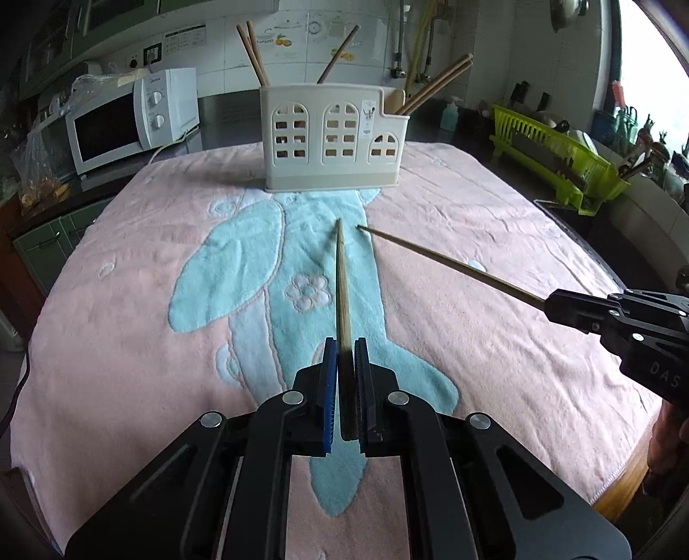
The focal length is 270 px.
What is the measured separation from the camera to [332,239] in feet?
0.86

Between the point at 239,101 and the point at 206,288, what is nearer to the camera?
the point at 206,288

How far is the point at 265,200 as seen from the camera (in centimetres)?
31.7

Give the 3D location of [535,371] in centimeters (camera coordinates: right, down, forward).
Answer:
(15.2, 7.5, 16.6)

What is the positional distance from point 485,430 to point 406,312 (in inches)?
5.66

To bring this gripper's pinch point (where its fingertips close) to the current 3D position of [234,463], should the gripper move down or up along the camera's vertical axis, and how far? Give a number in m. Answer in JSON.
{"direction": "down", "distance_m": 0.021}

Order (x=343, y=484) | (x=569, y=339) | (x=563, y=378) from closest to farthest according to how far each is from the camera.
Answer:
1. (x=343, y=484)
2. (x=563, y=378)
3. (x=569, y=339)

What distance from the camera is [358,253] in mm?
251

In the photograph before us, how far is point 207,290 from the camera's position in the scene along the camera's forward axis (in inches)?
7.92

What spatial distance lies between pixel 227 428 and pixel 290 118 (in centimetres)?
31.1

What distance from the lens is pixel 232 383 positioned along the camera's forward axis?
149 millimetres

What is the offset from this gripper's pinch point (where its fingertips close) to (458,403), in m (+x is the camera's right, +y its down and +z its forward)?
(0.073, 0.048, 0.020)

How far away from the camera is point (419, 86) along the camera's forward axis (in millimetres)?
938

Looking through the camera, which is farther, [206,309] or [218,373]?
[206,309]

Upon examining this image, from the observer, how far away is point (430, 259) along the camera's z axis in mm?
253

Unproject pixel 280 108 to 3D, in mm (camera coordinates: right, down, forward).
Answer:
(-78, -198, 257)

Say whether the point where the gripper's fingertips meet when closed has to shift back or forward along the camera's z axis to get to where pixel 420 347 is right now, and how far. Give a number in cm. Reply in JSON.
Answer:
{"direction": "forward", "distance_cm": 5.1}

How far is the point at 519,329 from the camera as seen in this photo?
19.6 cm

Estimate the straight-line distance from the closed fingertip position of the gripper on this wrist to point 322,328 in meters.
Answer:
0.06

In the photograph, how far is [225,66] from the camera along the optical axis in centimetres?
70.0

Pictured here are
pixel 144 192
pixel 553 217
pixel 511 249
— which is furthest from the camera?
pixel 553 217

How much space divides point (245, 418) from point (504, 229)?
1.179 ft

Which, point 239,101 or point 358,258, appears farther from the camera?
point 239,101

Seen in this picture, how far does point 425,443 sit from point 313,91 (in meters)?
0.33

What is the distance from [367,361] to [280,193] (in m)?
0.29

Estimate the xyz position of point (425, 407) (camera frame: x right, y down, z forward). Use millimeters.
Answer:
(24, 40, 74)

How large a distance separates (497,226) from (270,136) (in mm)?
316
